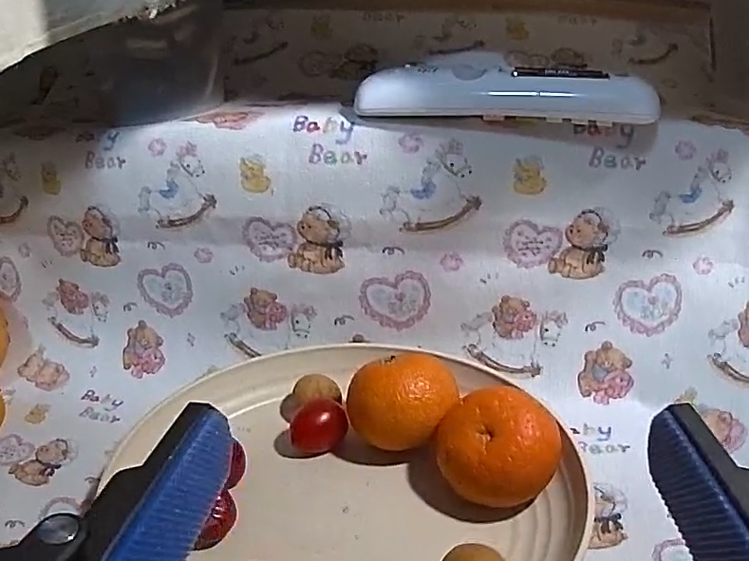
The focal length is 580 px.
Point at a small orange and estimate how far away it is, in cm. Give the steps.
Position in the image: (401, 398)
Edges: (364, 440), (431, 356)
Span in pixels = √((431 - 364)² + (440 - 356)²) = 107 px
Real span ≈ 4.7 cm
Distance from the camera = focal length × real span / span in pixels = 580 × 4.7 / 107 = 25.5 cm
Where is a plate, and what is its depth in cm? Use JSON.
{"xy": [358, 527], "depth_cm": 20.9}
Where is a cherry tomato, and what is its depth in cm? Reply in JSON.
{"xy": [322, 423], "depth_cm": 24.7}
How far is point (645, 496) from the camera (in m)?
0.227
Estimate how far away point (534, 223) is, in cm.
27.8
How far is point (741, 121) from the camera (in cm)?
27.3
